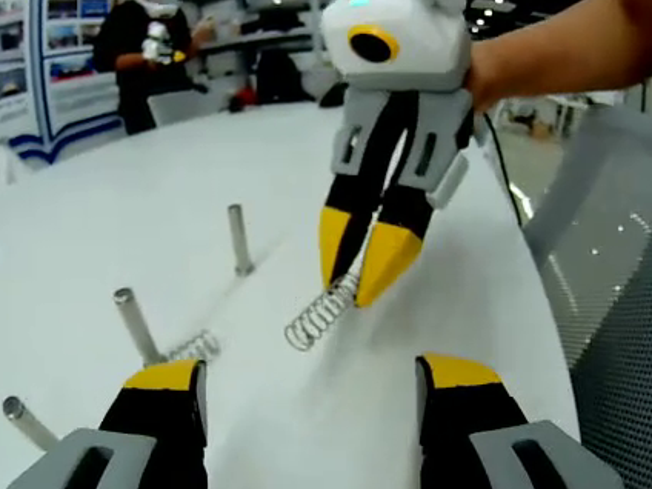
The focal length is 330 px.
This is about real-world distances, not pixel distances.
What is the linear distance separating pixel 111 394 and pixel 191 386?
0.387 ft

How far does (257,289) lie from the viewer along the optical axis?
24.8 centimetres

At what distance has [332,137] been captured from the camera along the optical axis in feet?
2.417

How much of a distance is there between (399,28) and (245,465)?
219 millimetres

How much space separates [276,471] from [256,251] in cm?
20.5

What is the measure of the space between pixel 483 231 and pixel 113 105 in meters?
2.592

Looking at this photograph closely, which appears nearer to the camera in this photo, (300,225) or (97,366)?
(97,366)

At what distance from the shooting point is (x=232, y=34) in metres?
2.047

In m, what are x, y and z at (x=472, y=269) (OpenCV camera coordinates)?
(0.125, 0.024, 0.259)

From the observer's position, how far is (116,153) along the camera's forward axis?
30.55 inches

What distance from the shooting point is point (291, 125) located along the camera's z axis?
3.002 ft

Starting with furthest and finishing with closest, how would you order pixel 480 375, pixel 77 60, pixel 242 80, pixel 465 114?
pixel 242 80 > pixel 77 60 > pixel 465 114 > pixel 480 375

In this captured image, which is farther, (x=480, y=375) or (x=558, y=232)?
(x=558, y=232)

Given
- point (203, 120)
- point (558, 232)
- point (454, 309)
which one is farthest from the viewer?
point (203, 120)

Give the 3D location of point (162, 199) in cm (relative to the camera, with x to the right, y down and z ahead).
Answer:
(-23.5, -6.1, 42.4)

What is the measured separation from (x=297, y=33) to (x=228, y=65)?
88.8cm

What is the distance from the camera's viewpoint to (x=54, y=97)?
1436mm

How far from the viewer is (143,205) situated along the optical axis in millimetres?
409

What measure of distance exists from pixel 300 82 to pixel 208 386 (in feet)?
7.566

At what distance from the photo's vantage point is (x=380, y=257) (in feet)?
0.547

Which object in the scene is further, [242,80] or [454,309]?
[242,80]

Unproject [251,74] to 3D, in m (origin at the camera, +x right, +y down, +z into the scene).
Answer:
(-0.650, -1.493, 2.543)

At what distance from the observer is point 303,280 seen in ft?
0.843
